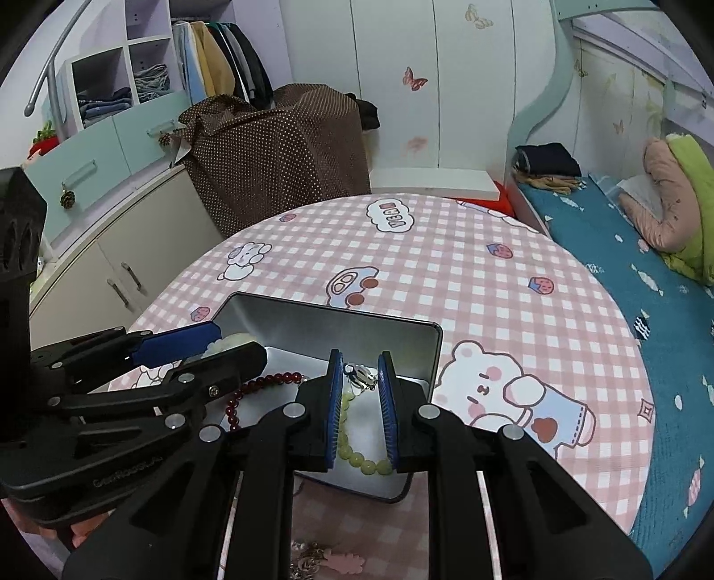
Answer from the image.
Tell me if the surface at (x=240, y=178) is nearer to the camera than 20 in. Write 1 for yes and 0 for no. 0
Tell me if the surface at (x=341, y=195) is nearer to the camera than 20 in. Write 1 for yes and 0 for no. 0
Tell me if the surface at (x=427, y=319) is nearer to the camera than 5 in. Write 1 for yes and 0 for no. 0
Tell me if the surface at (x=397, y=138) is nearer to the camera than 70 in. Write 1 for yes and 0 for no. 1
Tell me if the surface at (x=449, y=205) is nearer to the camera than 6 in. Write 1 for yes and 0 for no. 0
